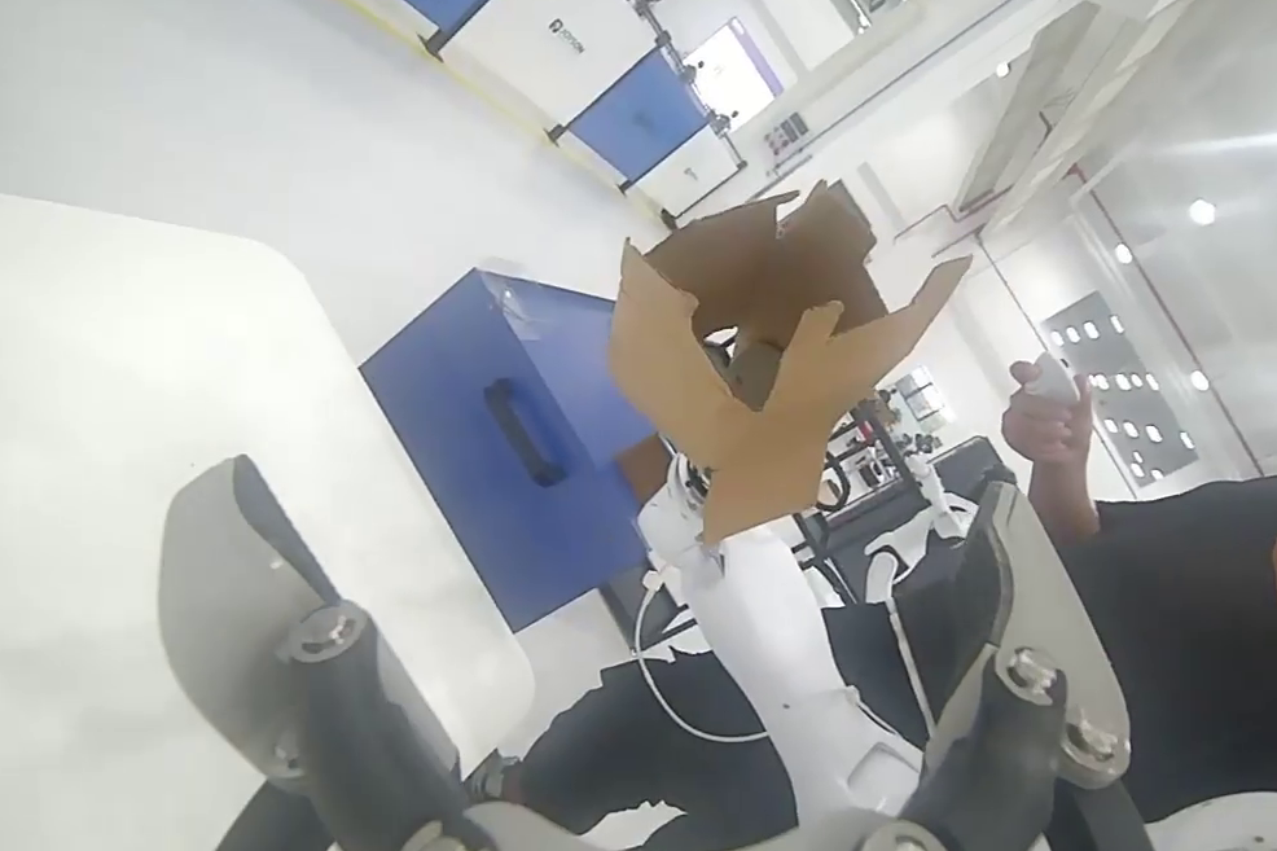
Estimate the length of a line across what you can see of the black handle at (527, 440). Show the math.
Real span ≈ 14.0 cm
Endpoints: (493, 382), (552, 484)
Span in the image = √((552 − 493)² + (484 − 382)²) = 118 px
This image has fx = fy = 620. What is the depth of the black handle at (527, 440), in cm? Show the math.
Depth = focal length × real span ÷ span in the image = 620 × 14.0 ÷ 118 = 73.6 cm
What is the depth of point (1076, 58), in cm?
526.6
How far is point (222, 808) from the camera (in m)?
0.378
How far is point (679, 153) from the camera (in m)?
5.995
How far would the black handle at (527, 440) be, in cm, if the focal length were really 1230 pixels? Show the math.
Depth = focal length × real span ÷ span in the image = 1230 × 14.0 ÷ 118 = 145.9 cm
